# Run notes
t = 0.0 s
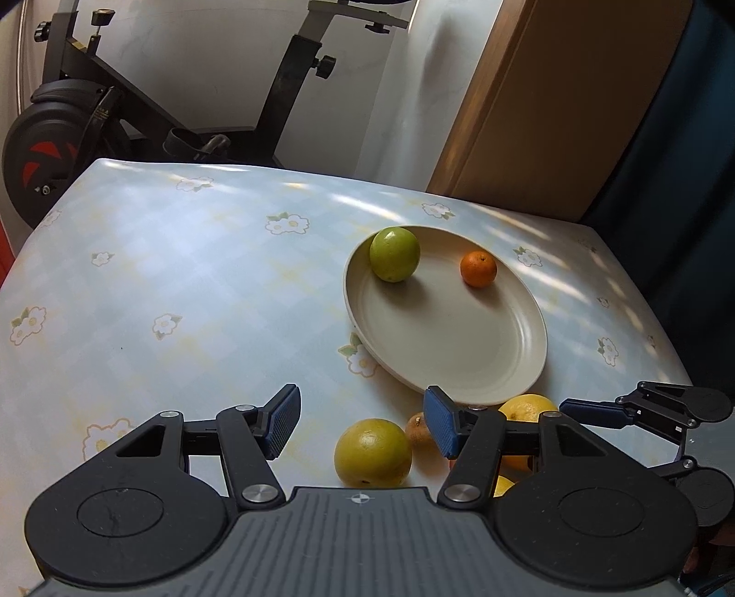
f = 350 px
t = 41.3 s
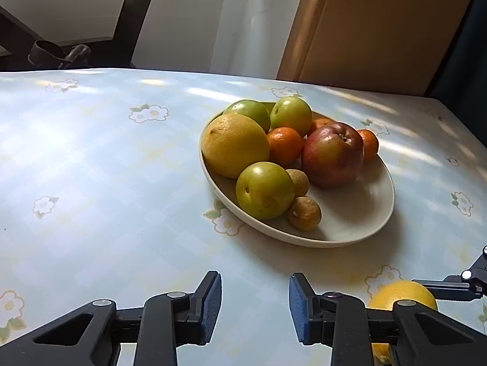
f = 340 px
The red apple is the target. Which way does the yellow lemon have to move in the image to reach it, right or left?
right
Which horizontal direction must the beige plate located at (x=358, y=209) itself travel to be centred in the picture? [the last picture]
left
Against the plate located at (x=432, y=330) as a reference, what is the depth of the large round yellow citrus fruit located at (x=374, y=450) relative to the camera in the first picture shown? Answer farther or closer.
closer
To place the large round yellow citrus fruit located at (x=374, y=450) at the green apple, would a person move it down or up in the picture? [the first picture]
up
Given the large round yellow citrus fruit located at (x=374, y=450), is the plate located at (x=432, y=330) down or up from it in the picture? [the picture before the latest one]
up
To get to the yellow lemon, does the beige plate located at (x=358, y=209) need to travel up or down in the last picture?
up
